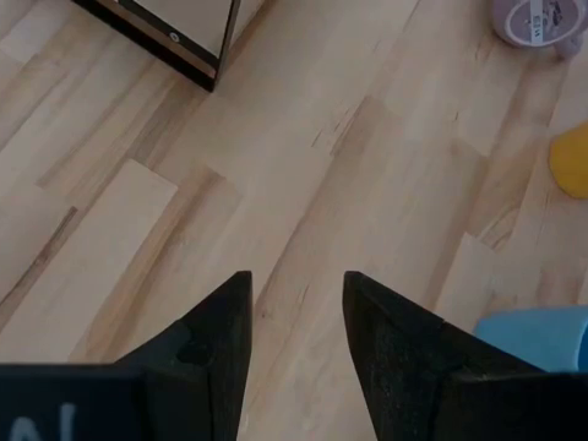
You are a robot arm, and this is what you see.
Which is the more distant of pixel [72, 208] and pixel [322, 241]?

pixel [322, 241]

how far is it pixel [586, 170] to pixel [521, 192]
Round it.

6 centimetres

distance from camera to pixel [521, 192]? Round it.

40 centimetres

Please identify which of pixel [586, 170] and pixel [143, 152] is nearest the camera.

pixel [143, 152]

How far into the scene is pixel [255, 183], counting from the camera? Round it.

31 centimetres

